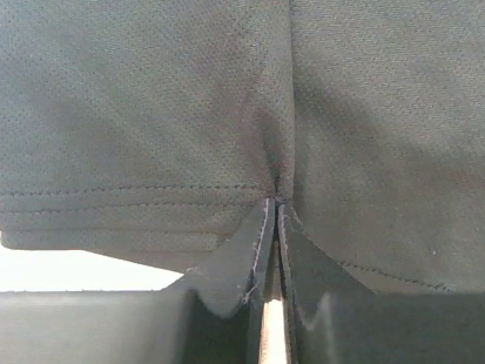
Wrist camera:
Sideways move to line up with the black cloth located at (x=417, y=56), please.

Right 1.7 in.

what's the forward distance to the black cloth from the fingertips along the gripper's pointing direction

Around 1.2 in.

